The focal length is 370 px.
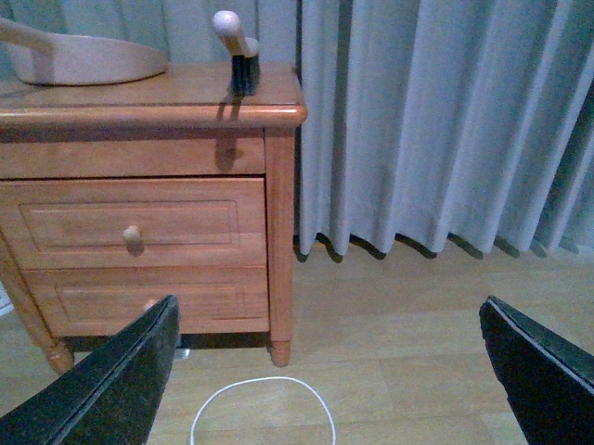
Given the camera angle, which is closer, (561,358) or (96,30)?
(561,358)

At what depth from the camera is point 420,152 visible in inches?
36.49

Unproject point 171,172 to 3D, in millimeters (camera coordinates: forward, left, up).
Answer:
(473, 161, 70)

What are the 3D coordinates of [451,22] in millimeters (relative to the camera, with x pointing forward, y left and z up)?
(746, -315, 417)

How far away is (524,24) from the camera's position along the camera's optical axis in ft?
2.432

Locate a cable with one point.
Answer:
[279,378]

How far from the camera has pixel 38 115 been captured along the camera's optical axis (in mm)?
415

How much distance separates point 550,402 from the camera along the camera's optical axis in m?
0.076

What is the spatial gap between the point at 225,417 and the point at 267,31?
2.361 feet

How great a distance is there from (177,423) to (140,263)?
0.956ft

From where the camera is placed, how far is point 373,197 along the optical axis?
3.165 ft

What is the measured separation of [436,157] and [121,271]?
2.470 ft

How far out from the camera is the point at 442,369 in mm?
723

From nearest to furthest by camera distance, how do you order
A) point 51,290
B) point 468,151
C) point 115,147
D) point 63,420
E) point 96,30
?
1. point 63,420
2. point 115,147
3. point 51,290
4. point 96,30
5. point 468,151

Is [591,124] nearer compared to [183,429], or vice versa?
[183,429]

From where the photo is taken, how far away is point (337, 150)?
2.775 feet

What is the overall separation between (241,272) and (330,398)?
301 millimetres

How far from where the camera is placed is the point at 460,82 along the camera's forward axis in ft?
2.586
